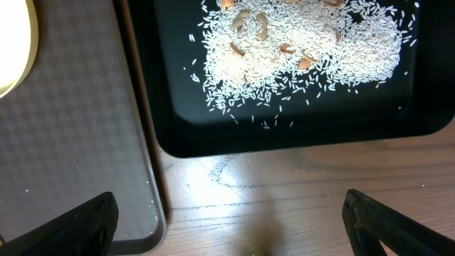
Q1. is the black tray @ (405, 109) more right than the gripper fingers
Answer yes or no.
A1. yes

